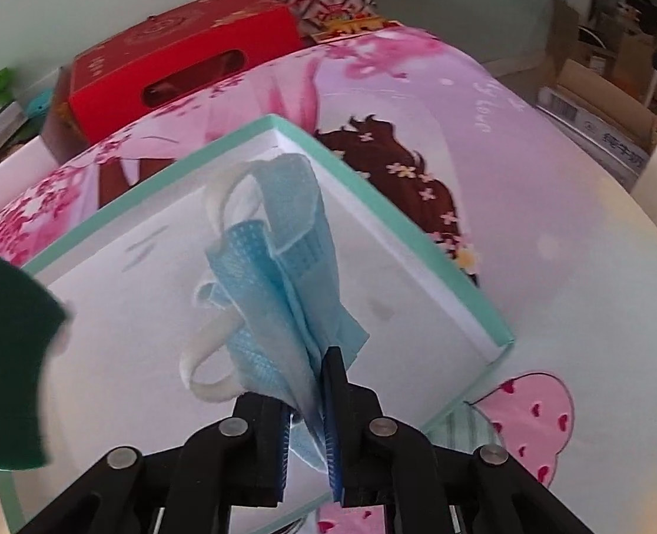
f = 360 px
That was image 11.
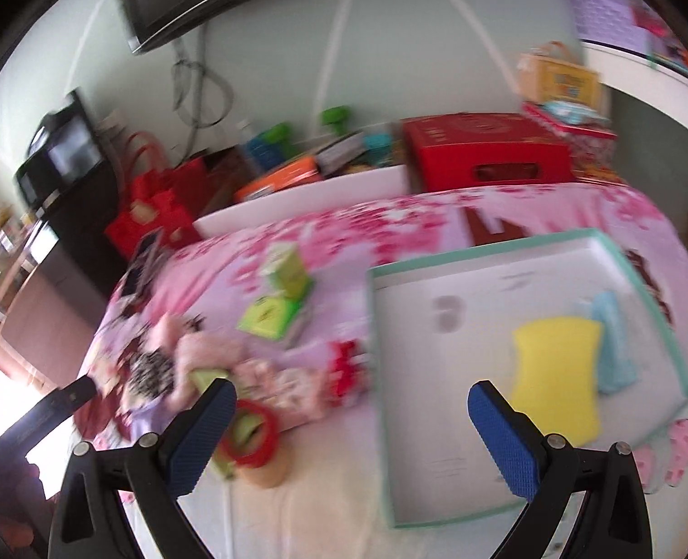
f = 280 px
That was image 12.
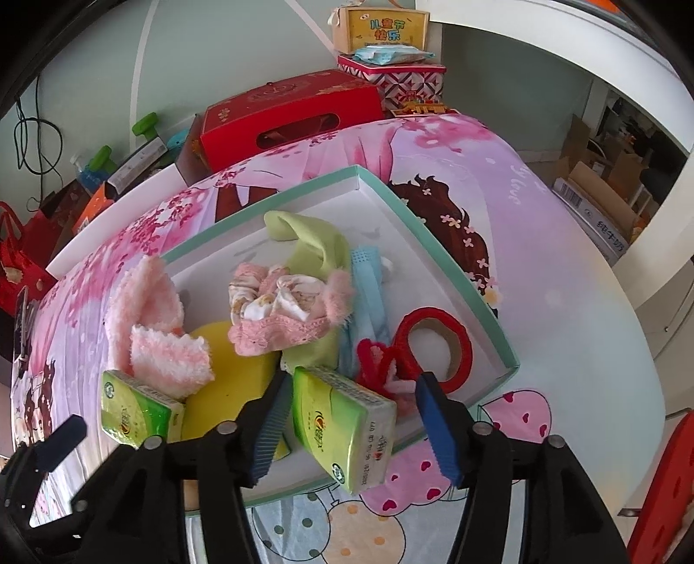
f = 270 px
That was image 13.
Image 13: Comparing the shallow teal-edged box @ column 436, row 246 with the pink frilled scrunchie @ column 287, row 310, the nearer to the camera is the pink frilled scrunchie.
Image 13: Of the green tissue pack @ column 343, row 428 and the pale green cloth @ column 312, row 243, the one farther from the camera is the pale green cloth.
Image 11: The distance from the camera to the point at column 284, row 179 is 4 in.
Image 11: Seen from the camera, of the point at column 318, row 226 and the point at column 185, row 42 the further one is the point at column 185, row 42.
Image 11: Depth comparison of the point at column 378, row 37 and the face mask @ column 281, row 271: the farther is the point at column 378, row 37.
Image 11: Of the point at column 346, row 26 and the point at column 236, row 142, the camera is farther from the point at column 346, row 26.
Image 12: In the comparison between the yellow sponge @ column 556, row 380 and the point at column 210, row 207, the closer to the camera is the yellow sponge @ column 556, row 380.
